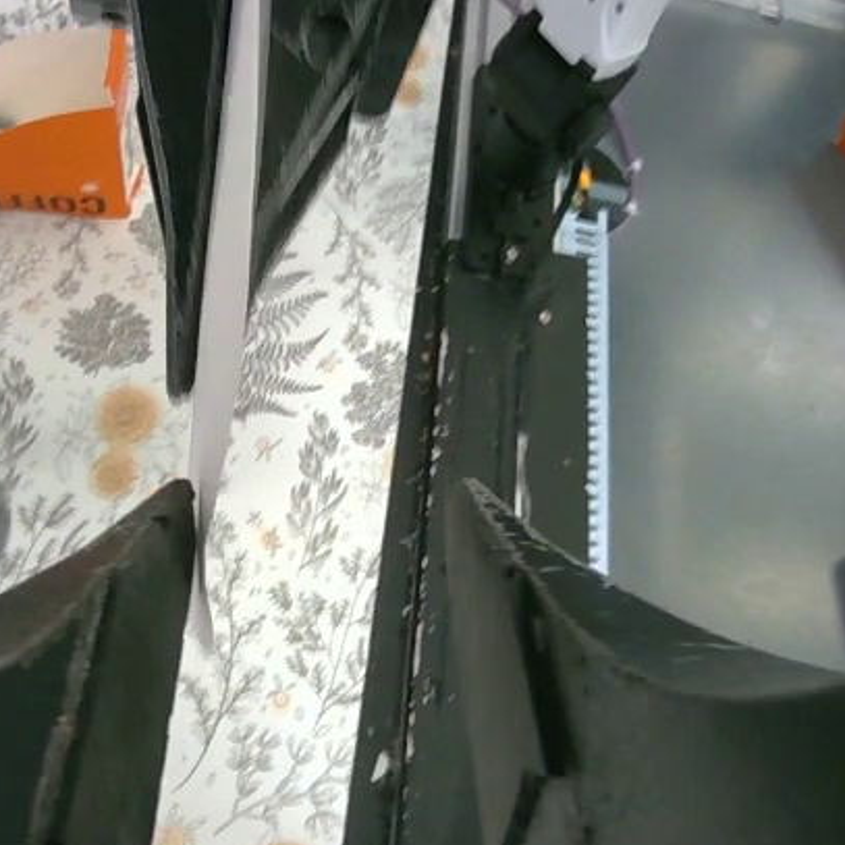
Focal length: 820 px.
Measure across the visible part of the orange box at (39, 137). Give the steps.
Physical size ≈ 11.6 cm
Opposite edges: (39, 34), (39, 210)
Size in the image = 210 - 34 = 176 px
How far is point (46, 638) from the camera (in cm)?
7.9
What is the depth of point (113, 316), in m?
0.554
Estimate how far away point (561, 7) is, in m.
0.497
